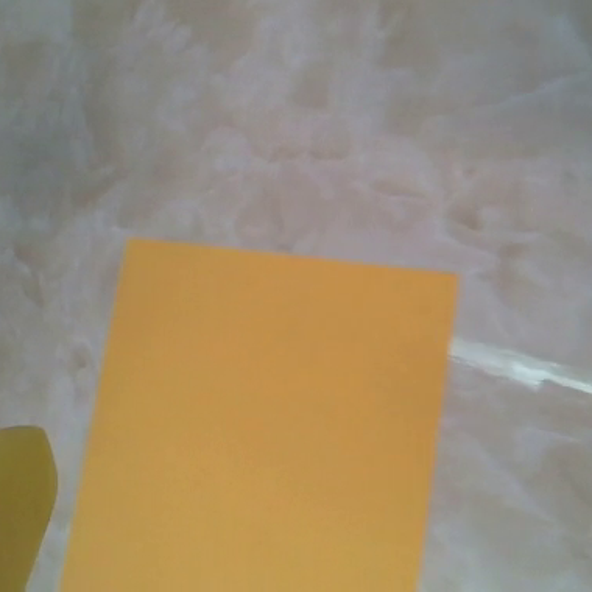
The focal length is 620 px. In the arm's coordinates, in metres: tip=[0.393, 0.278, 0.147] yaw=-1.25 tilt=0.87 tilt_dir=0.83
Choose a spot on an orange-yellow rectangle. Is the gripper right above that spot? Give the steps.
Orange-yellow rectangle: pixel (260, 452)
Spot straight below the gripper: (539, 424)
Offset right in the image ≈ -0.115 m
Offset up in the image ≈ -0.012 m
Image right, in the arm's axes = (cos(yaw), sin(yaw)) = (cos(-1.25), sin(-1.25)) = (0.315, -0.949)
Image up, in the arm's axes = (-sin(yaw), cos(yaw)) = (0.949, 0.315)
Move = offset right × image right + offset up × image up = -0.115 × (0.315, -0.949) + (-0.012) × (0.949, 0.315) = (-0.048, 0.105) m
New position = tip + move = (0.393, 0.278) + (-0.048, 0.105) = (0.345, 0.383) m
Distance to move = √((-0.048)² + 0.105²) = 0.115 m
Lined up (within 0.02 m)? 0.115 ≥ 0.02, so no
